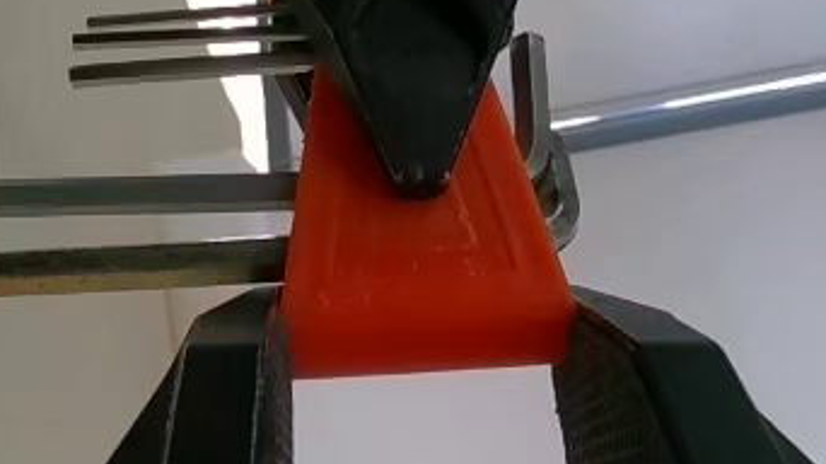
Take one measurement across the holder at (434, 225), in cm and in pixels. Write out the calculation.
True span ~ 2.5 cm
Opposite edges: (293, 225), (547, 225)
Span in pixels = 547 - 293 = 254 px
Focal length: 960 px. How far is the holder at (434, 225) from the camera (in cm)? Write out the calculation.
Distance = focal length * true span / span in pixels = 960 * 2.5 / 254 = 9.4 cm
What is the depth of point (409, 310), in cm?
8.8
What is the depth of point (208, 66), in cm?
13.8
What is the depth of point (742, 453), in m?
0.066
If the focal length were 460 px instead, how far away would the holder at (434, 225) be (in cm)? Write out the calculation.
Distance = focal length * true span / span in pixels = 460 * 2.5 / 254 = 4.5 cm
